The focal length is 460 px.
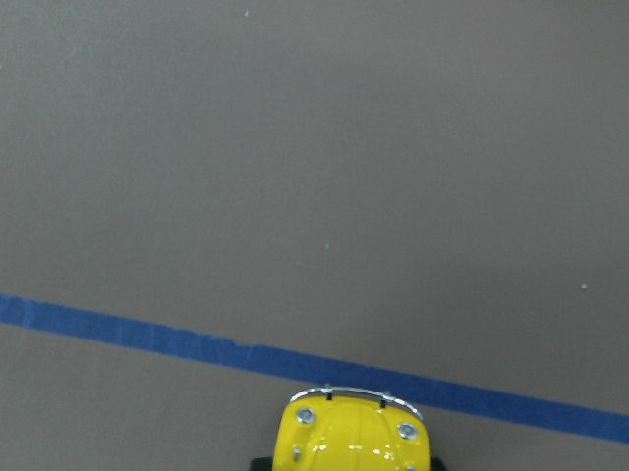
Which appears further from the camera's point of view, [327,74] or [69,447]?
[327,74]

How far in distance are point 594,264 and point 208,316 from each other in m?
0.152

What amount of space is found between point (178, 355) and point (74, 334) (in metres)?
0.039

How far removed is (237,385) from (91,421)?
53 mm

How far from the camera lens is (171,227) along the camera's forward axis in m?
0.175

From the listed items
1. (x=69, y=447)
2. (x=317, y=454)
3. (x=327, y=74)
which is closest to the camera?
(x=317, y=454)

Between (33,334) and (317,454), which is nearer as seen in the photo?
(317,454)

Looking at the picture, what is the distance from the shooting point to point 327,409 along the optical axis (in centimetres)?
14.1

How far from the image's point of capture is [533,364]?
0.173 metres

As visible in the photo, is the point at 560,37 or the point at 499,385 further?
the point at 560,37

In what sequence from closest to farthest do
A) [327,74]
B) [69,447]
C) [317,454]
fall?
[317,454] < [69,447] < [327,74]

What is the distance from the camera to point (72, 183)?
6.91 inches

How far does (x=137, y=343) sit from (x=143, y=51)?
4.57 inches

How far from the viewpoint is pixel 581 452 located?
169 millimetres

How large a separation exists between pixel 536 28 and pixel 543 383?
0.481 ft

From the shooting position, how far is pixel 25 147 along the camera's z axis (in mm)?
177

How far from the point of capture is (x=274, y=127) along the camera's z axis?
18.2cm

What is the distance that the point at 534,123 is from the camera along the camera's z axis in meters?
0.188

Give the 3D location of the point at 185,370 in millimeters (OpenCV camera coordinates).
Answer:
(-47, 49, 167)

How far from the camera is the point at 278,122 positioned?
0.600 ft

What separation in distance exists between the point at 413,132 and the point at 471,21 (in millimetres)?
57

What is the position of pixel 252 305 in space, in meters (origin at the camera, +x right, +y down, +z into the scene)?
(-0.023, 0.026, 0.172)

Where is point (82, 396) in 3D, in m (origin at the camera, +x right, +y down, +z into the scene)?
(-0.084, 0.058, 0.164)
